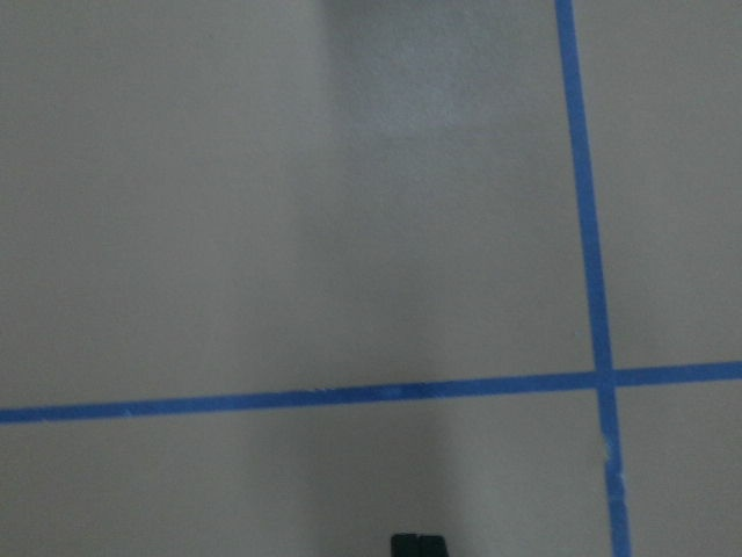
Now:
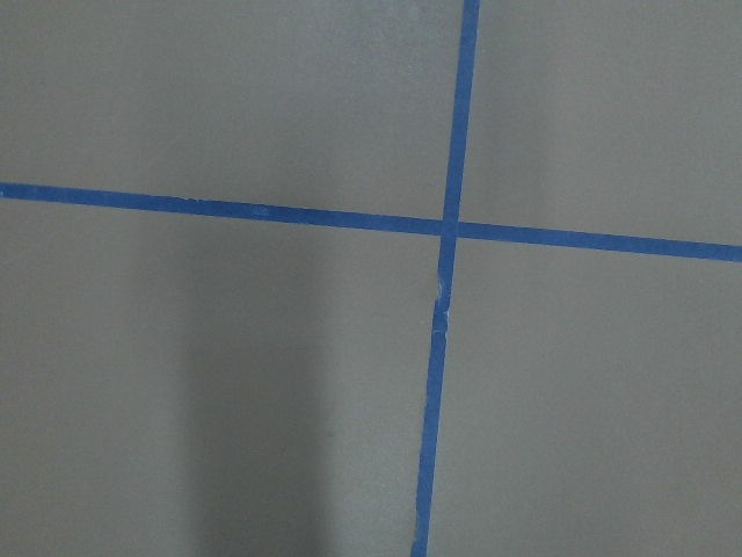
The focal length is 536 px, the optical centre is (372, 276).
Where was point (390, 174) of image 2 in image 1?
[525, 329]
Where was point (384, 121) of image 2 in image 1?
[508, 274]
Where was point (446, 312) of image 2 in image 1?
[621, 475]
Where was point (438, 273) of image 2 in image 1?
[602, 431]
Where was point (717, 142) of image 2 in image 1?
out of view
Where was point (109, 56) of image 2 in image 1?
[217, 257]
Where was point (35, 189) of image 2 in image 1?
[161, 403]
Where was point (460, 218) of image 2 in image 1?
[615, 366]
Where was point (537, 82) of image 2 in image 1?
[670, 203]
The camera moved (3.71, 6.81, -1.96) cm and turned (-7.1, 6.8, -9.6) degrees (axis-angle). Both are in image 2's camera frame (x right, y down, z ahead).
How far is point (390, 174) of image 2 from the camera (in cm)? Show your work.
In image 1: (525, 329)
Lens distortion: small
With the camera's turn undone = (525, 329) rotated by (7.1, -6.8, 9.6) degrees = (452, 281)
Disparity in y = 281 − 174 = 107 px
Pixels from centre = 281 − 276 = 5 px
Depth = (focal length × move down − pixels from centre × move ahead) / disparity = (536 × 6.81 − 5 × (-1.96)) / 107 = (3650.16 − (-9.8)) / 107 = 3659.96 / 107 = 34.2 cm
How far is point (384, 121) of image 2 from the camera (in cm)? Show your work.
In image 1: (508, 274)
Lens distortion: small
With the camera's turn undone = (508, 274) rotated by (7.1, -6.8, 9.6) degrees = (447, 225)
Disparity in y = 225 − 121 = 104 px
Pixels from centre = 225 − 276 = -51 px
Depth = (focal length × move down − pixels from centre × move ahead) / disparity = (536 × 6.81 − (-51) × (-1.96)) / 104 = (3650.16 − 99.96) / 104 = 3550.2 / 104 = 34.1 cm
